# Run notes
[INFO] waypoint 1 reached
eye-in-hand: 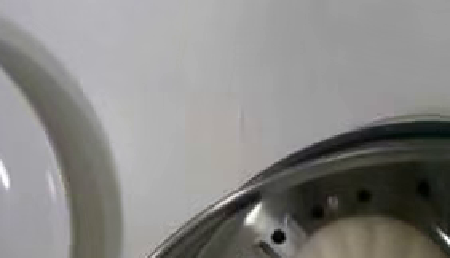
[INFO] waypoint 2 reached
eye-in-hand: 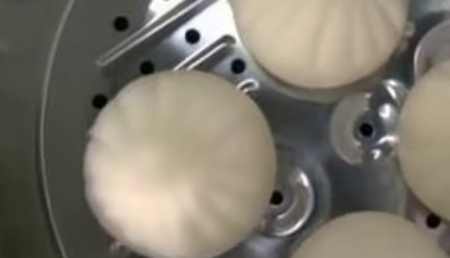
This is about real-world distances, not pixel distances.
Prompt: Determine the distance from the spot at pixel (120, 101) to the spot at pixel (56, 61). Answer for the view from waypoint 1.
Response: 5.9cm

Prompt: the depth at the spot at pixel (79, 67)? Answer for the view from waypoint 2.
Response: 25.3cm

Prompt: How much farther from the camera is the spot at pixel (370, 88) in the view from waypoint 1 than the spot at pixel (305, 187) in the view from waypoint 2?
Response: 13.6cm

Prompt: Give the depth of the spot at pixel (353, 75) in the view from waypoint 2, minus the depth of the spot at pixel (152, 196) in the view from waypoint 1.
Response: -21.9cm

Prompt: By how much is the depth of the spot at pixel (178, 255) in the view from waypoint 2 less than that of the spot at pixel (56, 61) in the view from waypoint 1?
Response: 24.0cm

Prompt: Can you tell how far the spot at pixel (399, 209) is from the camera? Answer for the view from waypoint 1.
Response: 24.4cm

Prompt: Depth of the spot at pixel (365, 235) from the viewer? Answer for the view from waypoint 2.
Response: 21.9cm

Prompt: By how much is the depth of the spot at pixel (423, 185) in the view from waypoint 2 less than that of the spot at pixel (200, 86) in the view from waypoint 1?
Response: 20.7cm

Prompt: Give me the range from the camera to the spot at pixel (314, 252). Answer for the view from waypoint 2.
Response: 22.6cm

